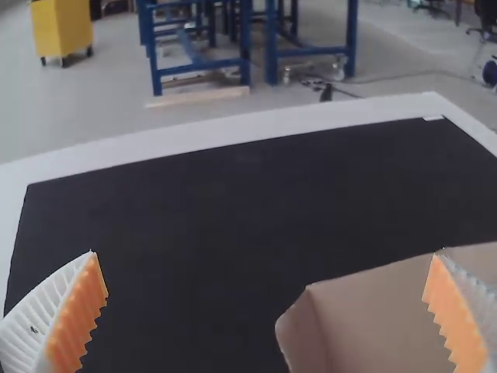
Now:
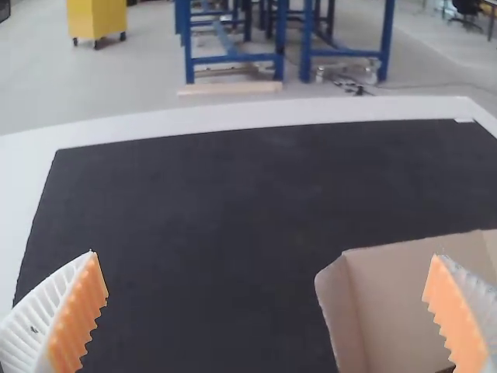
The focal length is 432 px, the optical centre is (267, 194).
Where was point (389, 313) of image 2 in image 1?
[362, 342]
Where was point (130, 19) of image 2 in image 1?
[96, 33]
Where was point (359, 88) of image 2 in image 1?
[327, 85]
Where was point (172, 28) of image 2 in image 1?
[137, 39]
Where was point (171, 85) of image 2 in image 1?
[139, 99]
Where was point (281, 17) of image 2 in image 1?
[244, 20]
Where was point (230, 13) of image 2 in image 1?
[193, 20]
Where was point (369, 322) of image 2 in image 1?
[343, 353]
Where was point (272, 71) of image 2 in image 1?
[238, 75]
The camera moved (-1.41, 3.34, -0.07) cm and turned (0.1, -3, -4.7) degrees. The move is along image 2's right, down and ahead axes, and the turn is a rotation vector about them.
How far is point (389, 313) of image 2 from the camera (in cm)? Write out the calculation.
Match in image 1: (362, 342)
Lens distortion: too large to triangulate
Estimated depth ~ 33.4 cm
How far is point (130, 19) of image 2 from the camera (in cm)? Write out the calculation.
Match in image 1: (96, 33)
Lens distortion: too large to triangulate
Estimated depth ~ 537.2 cm
